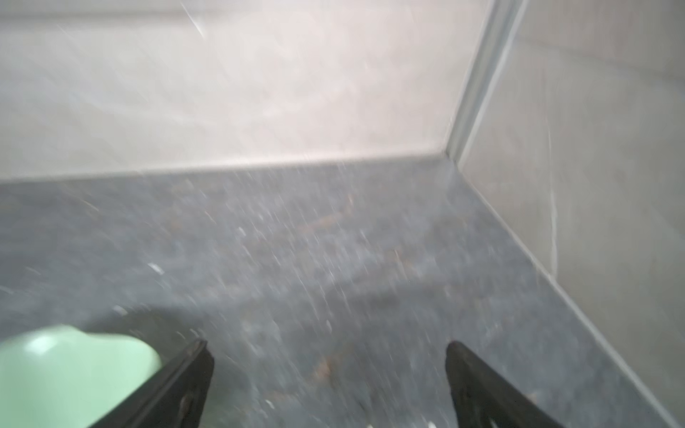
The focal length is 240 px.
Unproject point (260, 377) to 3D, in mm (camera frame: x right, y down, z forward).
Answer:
(-61, 132, 206)

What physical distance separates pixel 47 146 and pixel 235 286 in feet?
1.507

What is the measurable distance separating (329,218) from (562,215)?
307 mm

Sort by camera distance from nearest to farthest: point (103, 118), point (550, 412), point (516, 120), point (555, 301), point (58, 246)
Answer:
point (550, 412), point (555, 301), point (58, 246), point (516, 120), point (103, 118)

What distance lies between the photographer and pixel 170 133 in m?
0.427

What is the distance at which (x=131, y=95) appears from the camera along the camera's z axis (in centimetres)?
38.9

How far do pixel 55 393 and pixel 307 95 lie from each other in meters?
0.429

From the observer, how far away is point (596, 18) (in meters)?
0.265

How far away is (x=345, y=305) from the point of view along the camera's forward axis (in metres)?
0.249

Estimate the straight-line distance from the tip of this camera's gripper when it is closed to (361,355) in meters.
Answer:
0.144

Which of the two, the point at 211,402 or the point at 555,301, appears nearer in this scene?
the point at 211,402

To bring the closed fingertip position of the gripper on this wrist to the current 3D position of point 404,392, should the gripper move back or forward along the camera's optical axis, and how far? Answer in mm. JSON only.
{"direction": "forward", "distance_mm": 103}

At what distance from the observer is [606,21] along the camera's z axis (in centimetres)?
25.7

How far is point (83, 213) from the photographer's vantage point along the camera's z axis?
0.347 m

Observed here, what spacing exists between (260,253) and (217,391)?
5.24 inches

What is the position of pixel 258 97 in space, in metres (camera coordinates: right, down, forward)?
(-0.128, -0.185, 0.415)

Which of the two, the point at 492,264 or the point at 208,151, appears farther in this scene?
the point at 208,151

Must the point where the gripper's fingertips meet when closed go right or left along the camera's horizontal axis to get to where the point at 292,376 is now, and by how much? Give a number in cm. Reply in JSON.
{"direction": "left", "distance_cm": 3.3}

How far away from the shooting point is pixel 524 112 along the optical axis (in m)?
0.352

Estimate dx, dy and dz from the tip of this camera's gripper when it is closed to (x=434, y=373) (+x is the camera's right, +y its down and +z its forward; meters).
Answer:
(0.088, 0.079, 0.111)

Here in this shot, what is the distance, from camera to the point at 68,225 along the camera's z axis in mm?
328

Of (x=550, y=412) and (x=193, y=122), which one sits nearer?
(x=550, y=412)

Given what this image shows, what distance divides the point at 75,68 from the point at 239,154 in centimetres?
25.2

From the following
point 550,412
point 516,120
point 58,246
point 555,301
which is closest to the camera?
point 550,412

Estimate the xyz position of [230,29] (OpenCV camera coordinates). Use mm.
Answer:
(-153, -256, 360)

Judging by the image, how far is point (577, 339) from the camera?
0.739 ft

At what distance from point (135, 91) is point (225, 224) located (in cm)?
26.9
